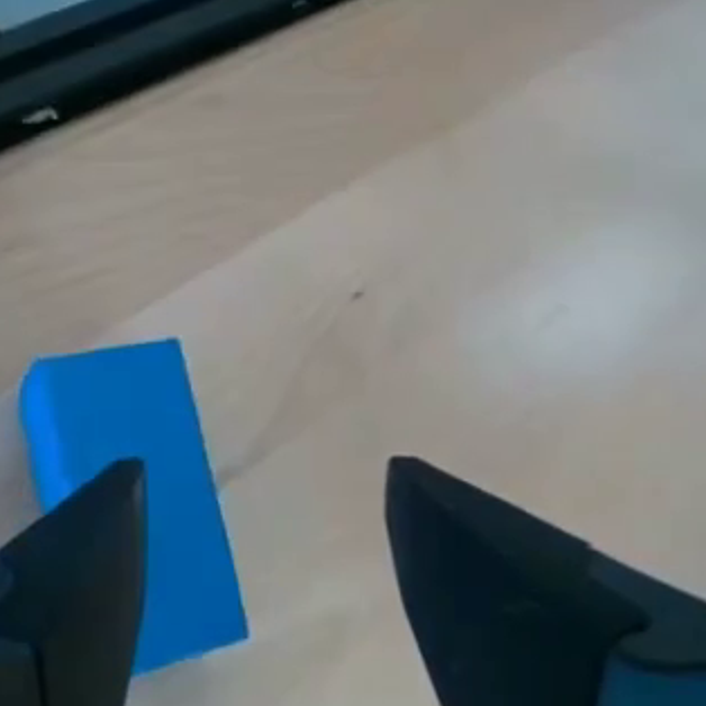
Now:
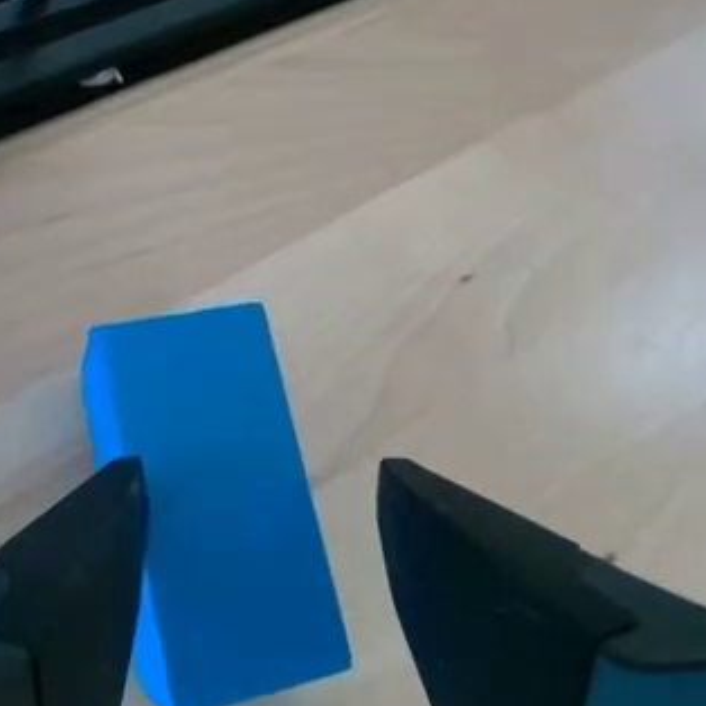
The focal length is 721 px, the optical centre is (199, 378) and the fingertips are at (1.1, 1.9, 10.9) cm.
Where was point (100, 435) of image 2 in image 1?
[40, 452]
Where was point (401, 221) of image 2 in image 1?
[302, 245]
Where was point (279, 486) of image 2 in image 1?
[190, 487]
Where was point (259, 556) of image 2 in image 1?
[178, 552]
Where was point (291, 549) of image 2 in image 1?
[199, 538]
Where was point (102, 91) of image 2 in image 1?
[40, 127]
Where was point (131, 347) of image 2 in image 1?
[68, 378]
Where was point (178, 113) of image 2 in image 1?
[108, 149]
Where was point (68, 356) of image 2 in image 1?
[12, 378]
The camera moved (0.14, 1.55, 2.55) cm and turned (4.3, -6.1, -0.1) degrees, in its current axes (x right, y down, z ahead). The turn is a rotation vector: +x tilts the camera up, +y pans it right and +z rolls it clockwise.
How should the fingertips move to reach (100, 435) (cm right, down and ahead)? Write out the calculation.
Same point in image 1: (40, 452)
Lens distortion: small
Corrected for the turn = (40, 452) rotated by (-4.3, 6.1, 0.1) degrees = (118, 505)
Parallax in y = 505 - 435 = 70 px
Pixels from centre = 505 - 378 = 127 px
Depth = (focal length * move down - pixels from centre * move ahead) / parallax = (721 * 1.55 - 127 * 2.55) / 70 = (1117.55 - 323.85) / 70 = 793.7 / 70 = 11.3 cm
Right of the camera = (x - centre x) * depth / focal length = (100 - 199) * 11.3 / 721 = -1.6 cm
Down from the camera = (y - centre y) * depth / focal length = (435 - 378) * 11.3 / 721 = 0.9 cm
From the fingertips = (right, down, depth) - fingertips = (-1.6, 0.9, 11.3) - (1.1, 1.9, 10.9) = (-2.7, -1.0, 0.4) cm
Is that point where the fingertips would close? maybe
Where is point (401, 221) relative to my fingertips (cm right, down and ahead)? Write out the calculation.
Same point in image 1: (302, 245)
Lens distortion: small
Corrected for the turn = (302, 245) rotated by (-4.3, 6.1, 0.1) degrees = (380, 298)
Parallax in y = 298 - 221 = 77 px
Pixels from centre = 298 - 378 = -80 px
Depth = (focal length * move down - pixels from centre * move ahead) / parallax = (721 * 1.55 - (-80) * 2.55) / 77 = (1117.55 - (-204)) / 77 = 1321.55 / 77 = 17.2 cm
Right of the camera = (x - centre x) * depth / focal length = (401 - 199) * 17.2 / 721 = 4.8 cm
Down from the camera = (y - centre y) * depth / focal length = (221 - 378) * 17.2 / 721 = -3.7 cm
From the fingertips = (right, down, depth) - fingertips = (4.8, -3.7, 17.2) - (1.1, 1.9, 10.9) = (3.7, -5.6, 6.3) cm
Is that point where the fingertips would close? no
